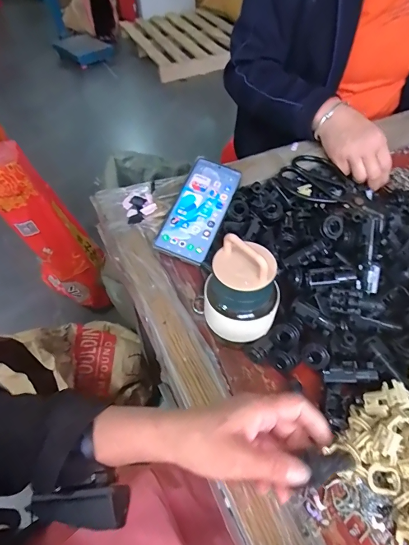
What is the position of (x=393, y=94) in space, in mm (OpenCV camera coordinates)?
(378, -355, 693)

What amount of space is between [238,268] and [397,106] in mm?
628

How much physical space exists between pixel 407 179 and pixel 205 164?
339mm

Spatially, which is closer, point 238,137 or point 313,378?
point 313,378

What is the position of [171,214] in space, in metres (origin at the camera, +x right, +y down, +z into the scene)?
(-0.046, -0.082, 0.485)

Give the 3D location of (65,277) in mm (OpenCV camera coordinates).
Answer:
(-404, 15, 1010)

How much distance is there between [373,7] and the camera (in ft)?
1.863

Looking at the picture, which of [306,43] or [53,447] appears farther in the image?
[306,43]

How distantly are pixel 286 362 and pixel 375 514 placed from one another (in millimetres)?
142

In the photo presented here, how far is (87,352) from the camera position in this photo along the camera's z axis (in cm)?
83.2

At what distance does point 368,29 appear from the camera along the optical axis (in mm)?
589

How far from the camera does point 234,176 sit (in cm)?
51.0

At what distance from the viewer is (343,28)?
22.91 inches

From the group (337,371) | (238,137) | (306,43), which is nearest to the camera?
(337,371)

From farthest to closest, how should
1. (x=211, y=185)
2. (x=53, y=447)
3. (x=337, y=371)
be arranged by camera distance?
(x=211, y=185) → (x=337, y=371) → (x=53, y=447)

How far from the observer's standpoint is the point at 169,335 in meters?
0.385

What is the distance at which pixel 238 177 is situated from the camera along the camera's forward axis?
0.511 m

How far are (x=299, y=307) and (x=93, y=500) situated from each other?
26.1cm

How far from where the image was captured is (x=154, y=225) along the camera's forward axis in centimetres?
50.3

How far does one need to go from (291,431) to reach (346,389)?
0.342ft

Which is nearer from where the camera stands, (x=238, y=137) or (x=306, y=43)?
(x=306, y=43)

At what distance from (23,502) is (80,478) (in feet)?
0.798

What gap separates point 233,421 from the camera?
249mm
